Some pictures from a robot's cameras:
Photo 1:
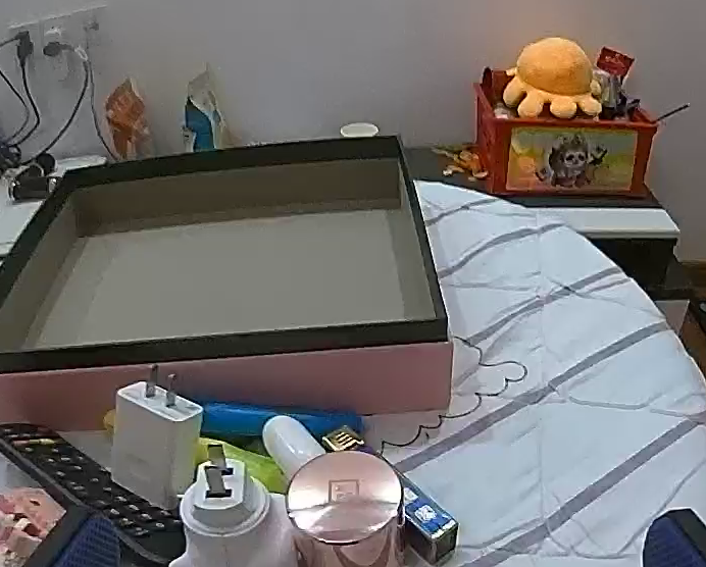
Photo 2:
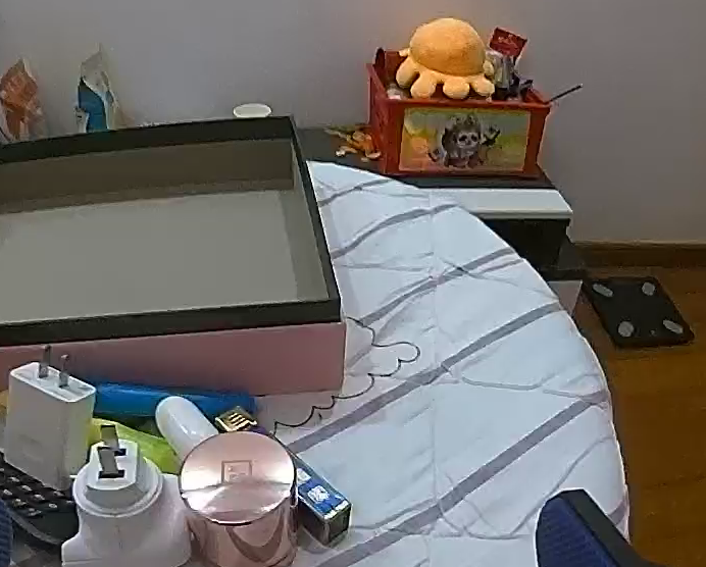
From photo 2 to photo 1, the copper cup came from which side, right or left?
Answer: Left
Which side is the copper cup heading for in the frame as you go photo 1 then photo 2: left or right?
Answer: Left
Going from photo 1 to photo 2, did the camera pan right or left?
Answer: Right
